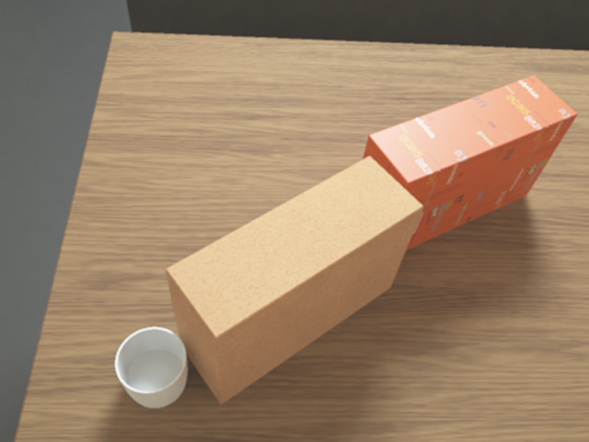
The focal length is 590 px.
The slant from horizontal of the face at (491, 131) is 0°.
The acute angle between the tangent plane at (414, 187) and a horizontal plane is 90°.
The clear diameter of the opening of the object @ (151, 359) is 47 mm.
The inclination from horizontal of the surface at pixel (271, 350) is 90°.
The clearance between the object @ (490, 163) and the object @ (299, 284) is 11 mm.
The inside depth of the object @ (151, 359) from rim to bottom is 33 mm.
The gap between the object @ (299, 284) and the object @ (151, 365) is 4 mm.
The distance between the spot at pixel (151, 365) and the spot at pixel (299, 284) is 153 mm.
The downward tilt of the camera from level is 54°.
